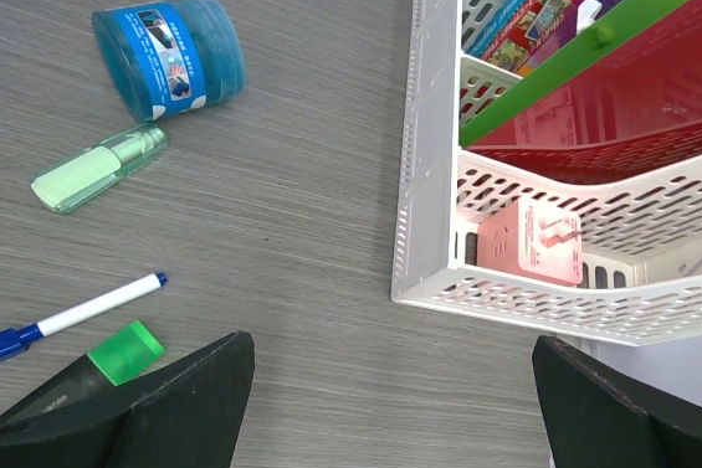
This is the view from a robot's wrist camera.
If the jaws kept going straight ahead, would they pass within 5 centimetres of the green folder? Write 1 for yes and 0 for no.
0
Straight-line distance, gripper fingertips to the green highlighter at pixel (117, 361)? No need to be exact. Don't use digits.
twenty centimetres
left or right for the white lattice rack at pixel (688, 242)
right
